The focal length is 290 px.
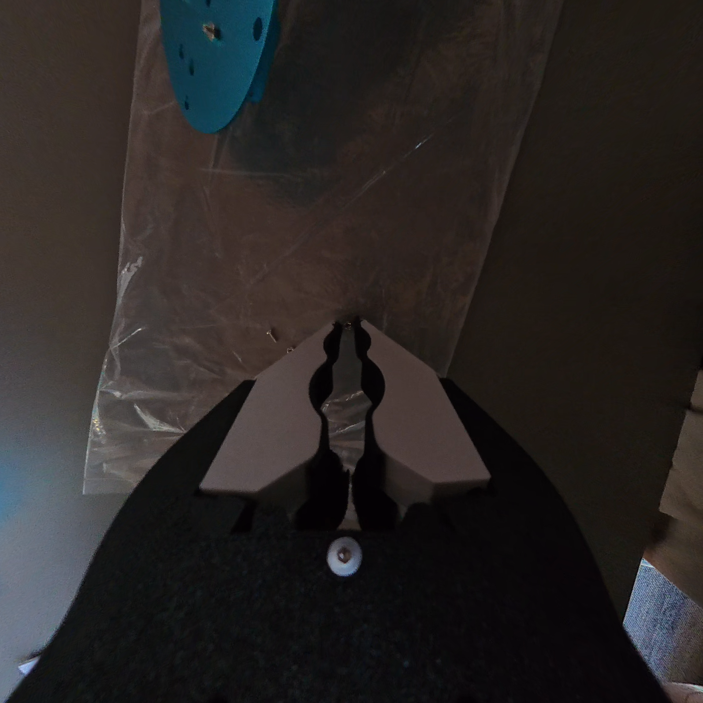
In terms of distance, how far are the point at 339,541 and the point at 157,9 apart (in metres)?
0.21

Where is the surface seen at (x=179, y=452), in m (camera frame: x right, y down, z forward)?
(-0.042, 0.024, 0.072)

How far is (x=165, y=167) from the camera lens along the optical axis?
141mm

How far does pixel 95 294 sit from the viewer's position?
15.5 centimetres

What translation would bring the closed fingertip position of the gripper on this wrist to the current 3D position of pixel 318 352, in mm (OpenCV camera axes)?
(-12, 15, -45)

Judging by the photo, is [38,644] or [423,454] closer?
[423,454]

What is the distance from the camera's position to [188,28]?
97mm

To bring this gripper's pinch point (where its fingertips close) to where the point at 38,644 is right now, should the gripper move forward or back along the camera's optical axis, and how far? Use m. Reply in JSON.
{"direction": "forward", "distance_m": 0.057}

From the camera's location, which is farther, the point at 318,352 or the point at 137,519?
the point at 318,352

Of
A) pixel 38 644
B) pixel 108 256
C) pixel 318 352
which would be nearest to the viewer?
pixel 318 352

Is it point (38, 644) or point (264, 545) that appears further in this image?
point (38, 644)

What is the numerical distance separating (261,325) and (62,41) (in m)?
0.15

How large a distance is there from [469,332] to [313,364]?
9.4 centimetres

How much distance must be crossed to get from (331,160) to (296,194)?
0.02 m

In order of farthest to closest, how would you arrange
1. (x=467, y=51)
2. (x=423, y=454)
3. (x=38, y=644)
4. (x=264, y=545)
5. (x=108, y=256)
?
(x=38, y=644) → (x=108, y=256) → (x=467, y=51) → (x=423, y=454) → (x=264, y=545)

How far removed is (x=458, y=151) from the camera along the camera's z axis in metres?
0.14

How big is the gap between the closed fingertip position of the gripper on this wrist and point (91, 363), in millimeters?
146

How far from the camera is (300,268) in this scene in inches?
5.93

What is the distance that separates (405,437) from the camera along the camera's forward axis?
0.249 ft

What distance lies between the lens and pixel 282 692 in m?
0.04

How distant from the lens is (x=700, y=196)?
0.455 feet

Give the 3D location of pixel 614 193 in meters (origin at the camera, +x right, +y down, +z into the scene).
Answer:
(0.125, -0.075, 0.139)

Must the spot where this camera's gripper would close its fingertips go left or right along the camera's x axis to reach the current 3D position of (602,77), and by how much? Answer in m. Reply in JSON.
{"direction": "right", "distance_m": 0.110}

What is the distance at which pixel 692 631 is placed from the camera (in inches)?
46.77

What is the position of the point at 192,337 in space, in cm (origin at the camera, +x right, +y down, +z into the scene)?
(-8.6, -0.8, 15.9)

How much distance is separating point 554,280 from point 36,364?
282 mm

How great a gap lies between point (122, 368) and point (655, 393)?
11.50 inches
